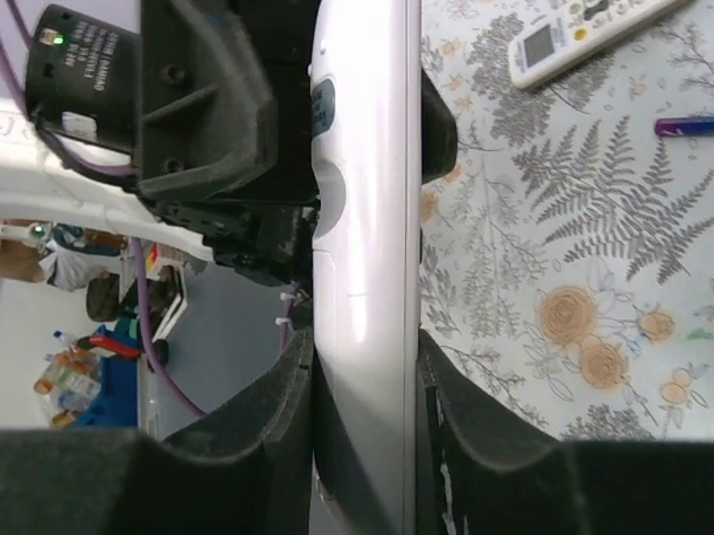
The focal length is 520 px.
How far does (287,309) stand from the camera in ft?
1.938

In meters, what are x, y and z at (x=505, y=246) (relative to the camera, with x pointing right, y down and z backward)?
(0.113, -0.016, -0.388)

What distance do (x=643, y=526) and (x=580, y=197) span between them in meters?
0.355

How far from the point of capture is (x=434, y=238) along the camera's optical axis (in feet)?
1.472

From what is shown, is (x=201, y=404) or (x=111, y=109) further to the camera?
(x=201, y=404)

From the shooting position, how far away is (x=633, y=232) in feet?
1.038

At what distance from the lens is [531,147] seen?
0.394 meters

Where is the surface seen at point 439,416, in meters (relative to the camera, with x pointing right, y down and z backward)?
(0.014, 0.024, -0.084)

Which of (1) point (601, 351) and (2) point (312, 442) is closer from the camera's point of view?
(2) point (312, 442)

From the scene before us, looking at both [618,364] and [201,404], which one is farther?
[201,404]

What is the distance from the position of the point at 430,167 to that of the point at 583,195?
259mm

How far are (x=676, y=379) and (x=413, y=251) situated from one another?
240mm

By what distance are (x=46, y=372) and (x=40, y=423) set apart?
21.2cm

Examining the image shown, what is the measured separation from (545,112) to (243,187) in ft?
0.970

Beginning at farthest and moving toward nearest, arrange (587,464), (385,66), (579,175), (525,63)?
(525,63) > (579,175) > (385,66) > (587,464)

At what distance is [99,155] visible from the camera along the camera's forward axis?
1.032 feet

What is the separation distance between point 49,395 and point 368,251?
2.529 m

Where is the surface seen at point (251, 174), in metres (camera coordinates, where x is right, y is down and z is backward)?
(-0.024, -0.021, -0.117)

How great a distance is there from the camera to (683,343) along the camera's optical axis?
0.912 feet

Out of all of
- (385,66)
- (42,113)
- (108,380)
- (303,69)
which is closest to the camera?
(385,66)

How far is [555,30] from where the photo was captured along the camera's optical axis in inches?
14.87

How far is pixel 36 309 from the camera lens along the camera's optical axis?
2410mm

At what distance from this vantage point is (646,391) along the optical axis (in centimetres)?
28.6
